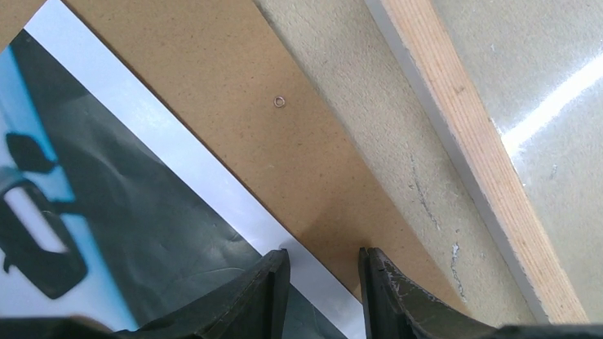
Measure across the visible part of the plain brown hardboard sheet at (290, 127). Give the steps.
Physical span ≈ 4.5 cm
Edge pixels: (239, 178), (320, 99)
Apparent span = √((320 - 239)² + (178 - 99)²) = 113 px
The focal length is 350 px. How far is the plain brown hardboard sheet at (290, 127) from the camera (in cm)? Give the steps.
Distance from the camera = focal length · physical span / apparent span = 350 · 4.5 / 113 = 13.9 cm
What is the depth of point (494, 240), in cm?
15.6
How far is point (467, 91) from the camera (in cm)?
12.2
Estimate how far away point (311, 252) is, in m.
0.152
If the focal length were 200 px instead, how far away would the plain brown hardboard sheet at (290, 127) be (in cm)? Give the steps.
Distance from the camera = focal length · physical span / apparent span = 200 · 4.5 / 113 = 8.0 cm
